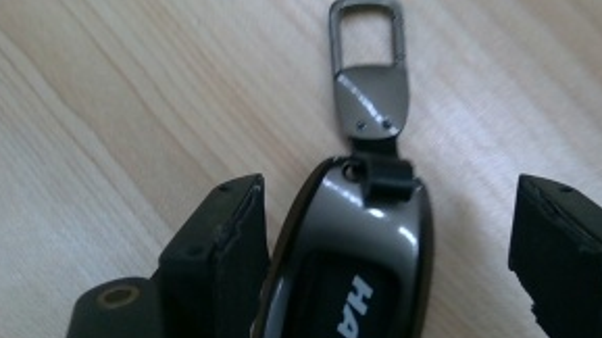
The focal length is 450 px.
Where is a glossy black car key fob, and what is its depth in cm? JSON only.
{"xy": [338, 326], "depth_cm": 11.0}
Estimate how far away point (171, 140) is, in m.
0.13
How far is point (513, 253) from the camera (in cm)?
9.8
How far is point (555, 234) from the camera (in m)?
0.08
